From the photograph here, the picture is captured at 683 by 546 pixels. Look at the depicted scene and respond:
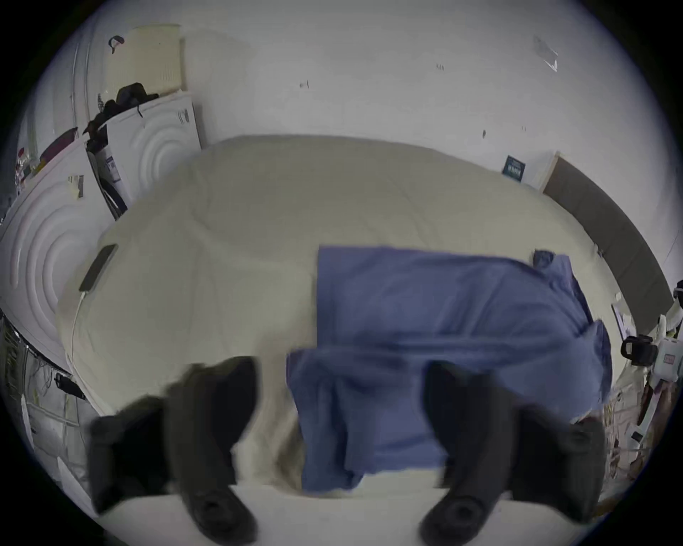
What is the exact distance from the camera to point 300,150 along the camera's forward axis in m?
0.626

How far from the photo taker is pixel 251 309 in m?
0.227

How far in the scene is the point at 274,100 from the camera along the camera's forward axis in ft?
2.459

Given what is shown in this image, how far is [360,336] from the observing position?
0.636 ft

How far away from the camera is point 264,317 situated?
0.222m

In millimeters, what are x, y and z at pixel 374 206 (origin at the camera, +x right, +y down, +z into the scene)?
(64, -132, 380)

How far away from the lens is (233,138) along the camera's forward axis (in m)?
0.806

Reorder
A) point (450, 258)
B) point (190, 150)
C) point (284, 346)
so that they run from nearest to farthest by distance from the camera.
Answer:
point (284, 346)
point (450, 258)
point (190, 150)

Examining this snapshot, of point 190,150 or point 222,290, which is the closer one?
point 222,290

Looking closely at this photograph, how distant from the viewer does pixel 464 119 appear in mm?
734

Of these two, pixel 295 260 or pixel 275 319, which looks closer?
pixel 275 319

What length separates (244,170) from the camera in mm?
488

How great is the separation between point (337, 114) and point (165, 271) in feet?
3.333

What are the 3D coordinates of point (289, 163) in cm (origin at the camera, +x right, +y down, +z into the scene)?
(-15.5, -32.3, 52.2)

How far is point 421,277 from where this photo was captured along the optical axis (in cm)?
23.3

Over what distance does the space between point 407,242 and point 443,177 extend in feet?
1.382

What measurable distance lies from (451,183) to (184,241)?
0.709 meters

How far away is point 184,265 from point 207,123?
1.164 m

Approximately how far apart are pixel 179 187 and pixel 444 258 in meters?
0.687

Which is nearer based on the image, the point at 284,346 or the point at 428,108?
the point at 284,346

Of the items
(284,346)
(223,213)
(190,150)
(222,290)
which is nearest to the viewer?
(284,346)

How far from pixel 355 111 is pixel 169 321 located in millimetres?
1101

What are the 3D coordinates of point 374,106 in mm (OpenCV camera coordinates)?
(160, -829, 769)
